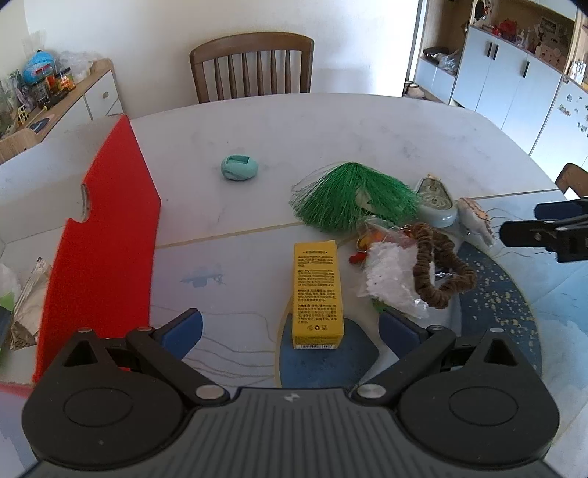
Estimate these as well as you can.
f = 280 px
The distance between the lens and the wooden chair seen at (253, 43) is 0.796 m.
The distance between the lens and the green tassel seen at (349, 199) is 0.227 m.
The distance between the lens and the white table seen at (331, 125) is 0.370 m.
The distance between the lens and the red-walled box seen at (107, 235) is 0.147 m.
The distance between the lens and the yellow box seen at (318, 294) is 0.175 m.
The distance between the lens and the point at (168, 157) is 0.323 m.
